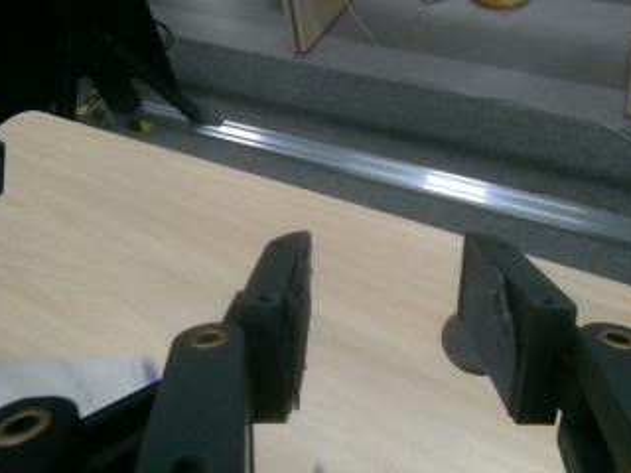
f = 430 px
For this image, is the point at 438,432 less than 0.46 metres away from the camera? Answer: Yep.
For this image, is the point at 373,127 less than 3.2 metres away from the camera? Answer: Yep.
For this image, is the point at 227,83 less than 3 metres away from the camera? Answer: Yep.
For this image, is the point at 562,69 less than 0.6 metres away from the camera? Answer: Nope.
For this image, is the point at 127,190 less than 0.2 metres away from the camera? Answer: Nope.
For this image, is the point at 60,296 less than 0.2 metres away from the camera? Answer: Nope.
